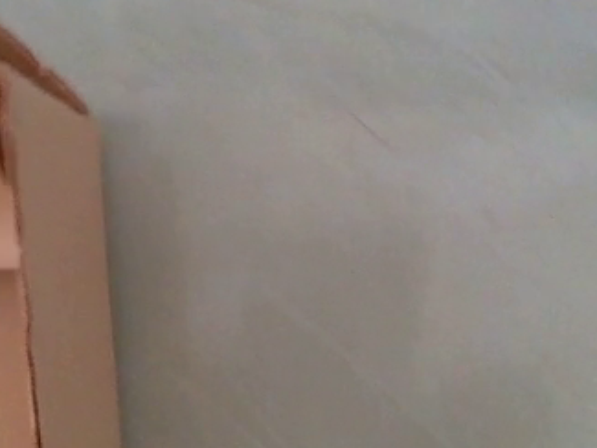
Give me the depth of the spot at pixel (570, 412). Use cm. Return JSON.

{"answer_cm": 11.7}

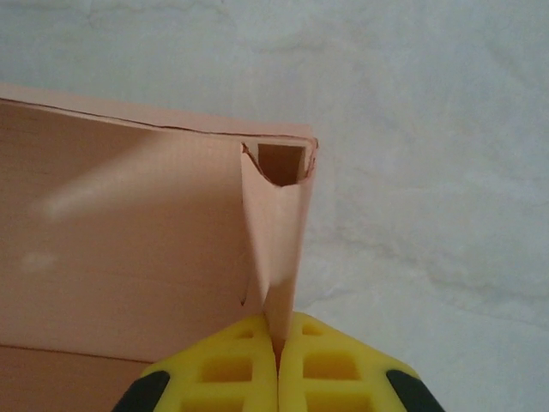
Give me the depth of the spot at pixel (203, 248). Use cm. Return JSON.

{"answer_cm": 15.5}

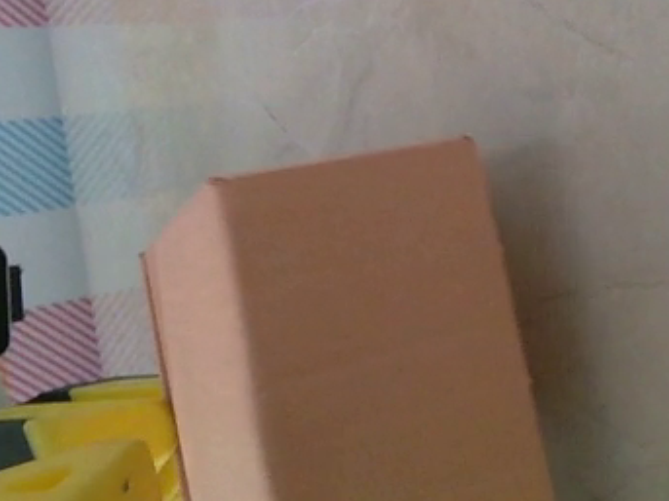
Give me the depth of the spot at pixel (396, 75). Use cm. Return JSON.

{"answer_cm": 16.7}

